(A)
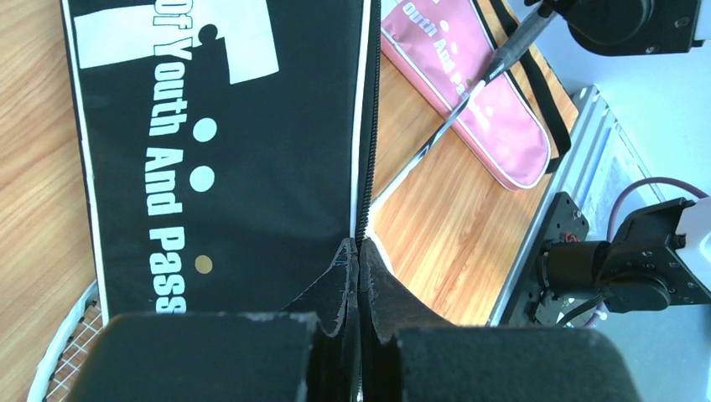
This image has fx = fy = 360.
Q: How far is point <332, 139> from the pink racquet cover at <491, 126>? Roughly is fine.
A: Roughly 283 mm.
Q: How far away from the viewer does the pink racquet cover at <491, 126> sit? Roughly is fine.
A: Roughly 392 mm from the viewpoint.
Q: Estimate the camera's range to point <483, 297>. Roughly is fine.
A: Roughly 366 mm from the viewpoint.
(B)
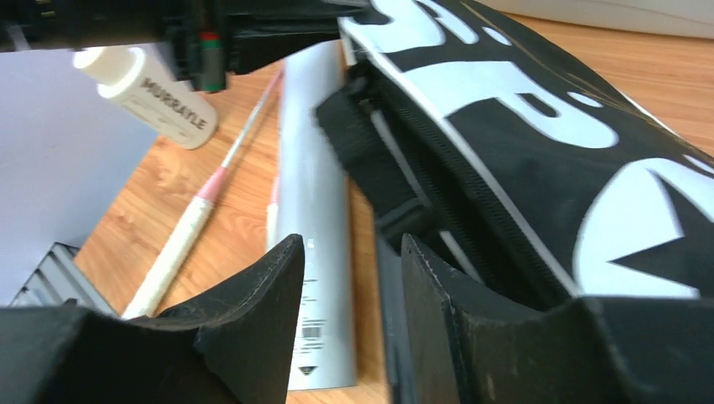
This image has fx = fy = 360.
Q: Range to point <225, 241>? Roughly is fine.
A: The camera is 404 mm from point <225, 241>.
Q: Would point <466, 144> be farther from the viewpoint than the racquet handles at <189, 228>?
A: No.
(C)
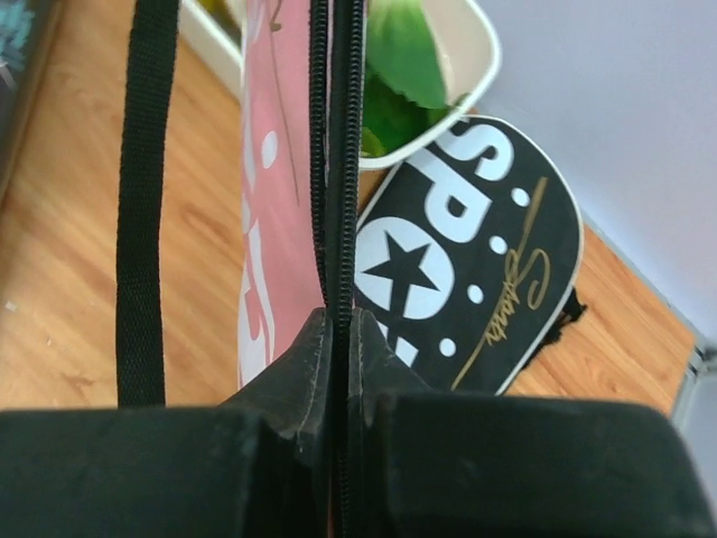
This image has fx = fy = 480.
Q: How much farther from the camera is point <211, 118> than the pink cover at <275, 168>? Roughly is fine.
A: About 258 mm further away.
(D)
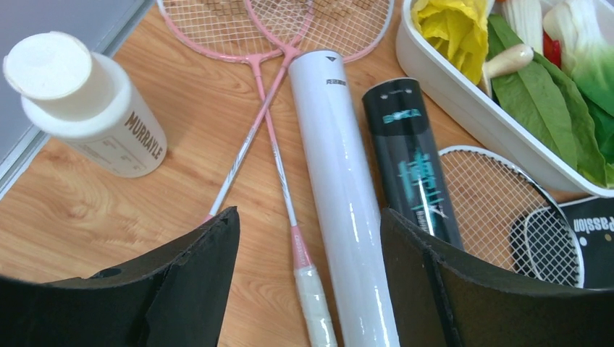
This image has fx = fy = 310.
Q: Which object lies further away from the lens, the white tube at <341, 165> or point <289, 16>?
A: Point <289, 16> is the farther one.
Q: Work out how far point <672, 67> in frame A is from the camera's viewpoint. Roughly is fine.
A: The camera is 478 mm from point <672, 67> in frame A.
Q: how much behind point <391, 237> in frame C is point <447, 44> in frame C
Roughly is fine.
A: It's 72 mm deeper.
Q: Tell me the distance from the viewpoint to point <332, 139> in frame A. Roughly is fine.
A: Estimated at 161 mm.
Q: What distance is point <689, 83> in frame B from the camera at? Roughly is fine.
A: Estimated at 276 mm.
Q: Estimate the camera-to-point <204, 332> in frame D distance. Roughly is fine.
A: I'd say 100 mm.
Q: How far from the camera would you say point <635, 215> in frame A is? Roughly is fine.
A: Around 340 mm.
